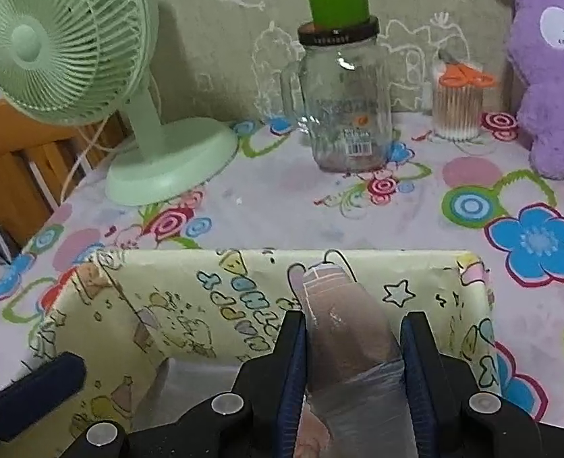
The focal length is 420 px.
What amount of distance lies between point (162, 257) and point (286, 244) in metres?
0.153

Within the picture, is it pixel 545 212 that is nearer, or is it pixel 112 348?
pixel 112 348

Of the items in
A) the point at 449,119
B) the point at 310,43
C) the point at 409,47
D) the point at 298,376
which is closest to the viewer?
the point at 298,376

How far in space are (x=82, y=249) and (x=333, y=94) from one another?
0.294 m

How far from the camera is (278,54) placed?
19.02 inches

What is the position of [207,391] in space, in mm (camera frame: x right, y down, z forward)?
(-47, 96, 233)

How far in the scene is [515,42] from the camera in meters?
0.327

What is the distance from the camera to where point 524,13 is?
1.034 ft

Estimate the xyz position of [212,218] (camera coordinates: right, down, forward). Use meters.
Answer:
(-0.066, -0.010, 0.390)

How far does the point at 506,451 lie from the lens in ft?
0.190

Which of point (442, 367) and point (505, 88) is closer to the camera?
point (442, 367)

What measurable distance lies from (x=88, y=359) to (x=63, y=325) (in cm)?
2.4

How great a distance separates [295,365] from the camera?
0.097 meters

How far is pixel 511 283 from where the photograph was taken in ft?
0.819

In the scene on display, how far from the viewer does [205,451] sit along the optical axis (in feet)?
0.221

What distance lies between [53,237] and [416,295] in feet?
1.379

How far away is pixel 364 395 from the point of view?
10.7 centimetres

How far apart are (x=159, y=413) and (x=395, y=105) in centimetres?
42.2

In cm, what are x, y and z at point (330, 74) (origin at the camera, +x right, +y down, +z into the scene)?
(3.8, -13.2, 33.8)

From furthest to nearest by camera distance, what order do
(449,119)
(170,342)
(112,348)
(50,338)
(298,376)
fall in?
(449,119), (170,342), (112,348), (50,338), (298,376)

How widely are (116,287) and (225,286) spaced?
7.1 centimetres

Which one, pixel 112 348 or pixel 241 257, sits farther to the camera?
pixel 112 348

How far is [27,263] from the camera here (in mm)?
408
